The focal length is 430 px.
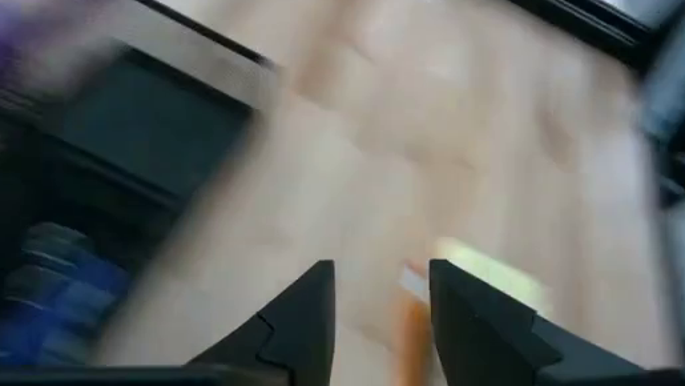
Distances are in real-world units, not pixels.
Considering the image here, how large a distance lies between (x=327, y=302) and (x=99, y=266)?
153mm

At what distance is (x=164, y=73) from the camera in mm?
292

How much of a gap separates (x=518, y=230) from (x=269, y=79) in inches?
8.55

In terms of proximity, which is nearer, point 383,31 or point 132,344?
point 132,344

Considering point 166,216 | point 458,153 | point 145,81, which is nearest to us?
point 166,216

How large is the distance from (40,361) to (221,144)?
153 mm

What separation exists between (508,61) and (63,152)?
15.84 inches

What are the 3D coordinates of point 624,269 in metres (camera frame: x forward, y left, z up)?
(0.336, -0.223, -0.061)

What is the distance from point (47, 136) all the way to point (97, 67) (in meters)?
0.062

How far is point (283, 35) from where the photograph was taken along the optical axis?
0.353 m

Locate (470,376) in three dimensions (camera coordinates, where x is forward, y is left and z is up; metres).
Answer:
(0.079, -0.024, -0.034)

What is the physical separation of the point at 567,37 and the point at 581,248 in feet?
1.012

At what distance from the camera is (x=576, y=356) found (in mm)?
60

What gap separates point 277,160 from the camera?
285mm

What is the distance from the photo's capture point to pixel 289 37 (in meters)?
0.354

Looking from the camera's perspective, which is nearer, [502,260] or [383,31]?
[502,260]

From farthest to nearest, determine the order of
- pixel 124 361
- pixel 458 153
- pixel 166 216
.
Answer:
pixel 458 153 → pixel 166 216 → pixel 124 361

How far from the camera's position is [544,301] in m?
0.293

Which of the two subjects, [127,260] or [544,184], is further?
[544,184]

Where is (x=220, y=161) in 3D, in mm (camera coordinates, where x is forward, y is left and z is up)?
(270, 77, 19)

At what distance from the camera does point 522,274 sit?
300 mm

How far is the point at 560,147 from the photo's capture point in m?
0.395

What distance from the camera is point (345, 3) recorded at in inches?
15.99
